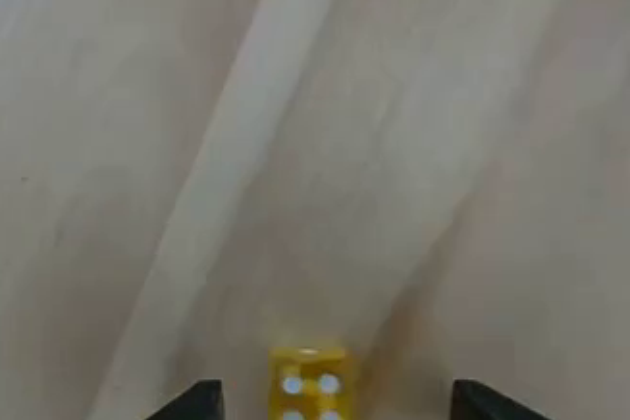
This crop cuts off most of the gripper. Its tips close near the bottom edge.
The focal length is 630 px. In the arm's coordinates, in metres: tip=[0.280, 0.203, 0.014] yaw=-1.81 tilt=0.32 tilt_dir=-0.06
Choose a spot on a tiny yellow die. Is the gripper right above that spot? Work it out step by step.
Tiny yellow die: at (309, 393)
Going straight down, the gripper lands at: (330, 408)
Error right in the image: about -0.004 m
Error up in the image: about 0.003 m
Image right, in the arm's axes = (cos(yaw), sin(yaw)) = (cos(-1.81), sin(-1.81)) = (-0.237, -0.972)
Image up, in the arm's axes = (-sin(yaw), cos(yaw)) = (0.972, -0.237)
Move = error right * image right + error up * image up = -0.004 * (-0.237, -0.972) + 0.003 * (0.972, -0.237) = (0.004, 0.003) m
Target = tip + move = (0.280, 0.203) + (0.004, 0.003) = (0.284, 0.206) m
Length of the move = sqrt(0.004^2 + 0.003^2) = 0.005 m
Lined up (within 0.02 m)? 0.005 < 0.02, so yes
